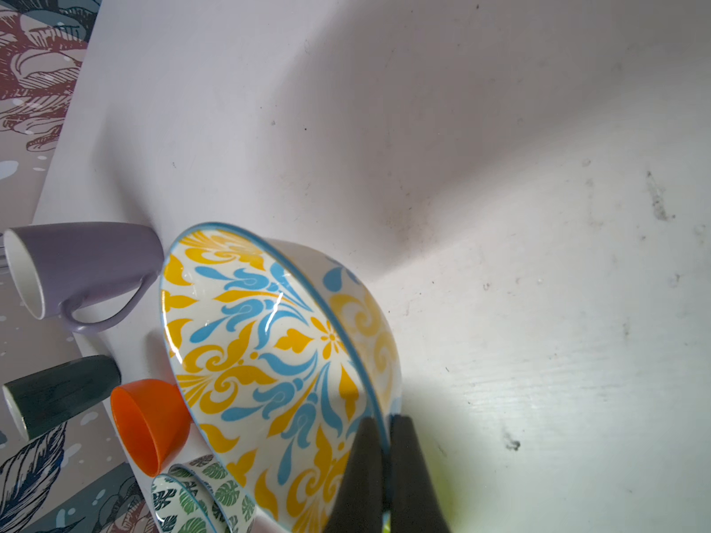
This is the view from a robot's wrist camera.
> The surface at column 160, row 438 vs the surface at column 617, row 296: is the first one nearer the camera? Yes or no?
no
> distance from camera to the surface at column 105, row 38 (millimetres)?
340 millimeters
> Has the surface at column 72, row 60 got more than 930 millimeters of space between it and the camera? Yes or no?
no
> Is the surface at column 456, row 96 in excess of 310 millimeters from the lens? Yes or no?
no
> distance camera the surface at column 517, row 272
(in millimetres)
156 millimeters
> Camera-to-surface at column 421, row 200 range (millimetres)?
179 millimeters
